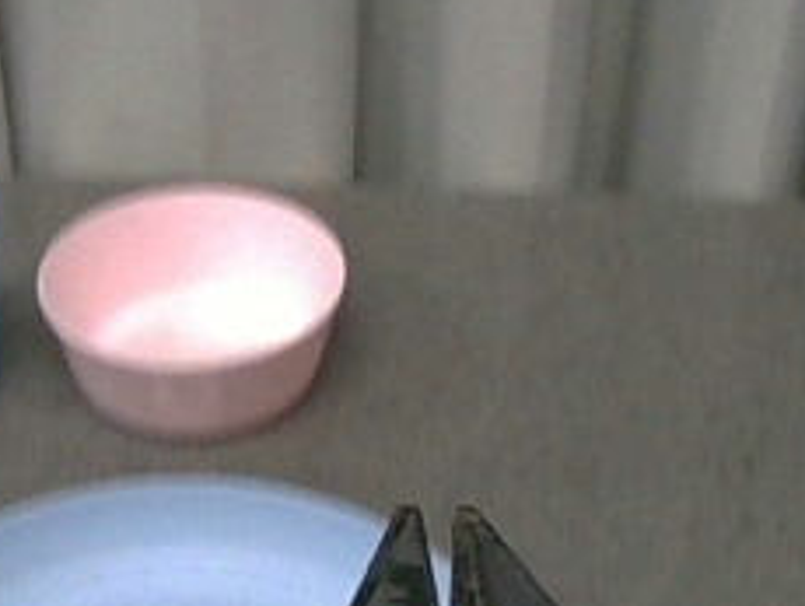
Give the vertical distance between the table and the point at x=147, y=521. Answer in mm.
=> Its height is 26 mm.
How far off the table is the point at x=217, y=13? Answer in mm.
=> It's 95 mm up.
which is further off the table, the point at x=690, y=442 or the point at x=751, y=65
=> The point at x=751, y=65 is higher.
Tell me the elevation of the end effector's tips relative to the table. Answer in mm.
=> The drop is 279 mm.
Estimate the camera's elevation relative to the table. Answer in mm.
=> It's 351 mm up.
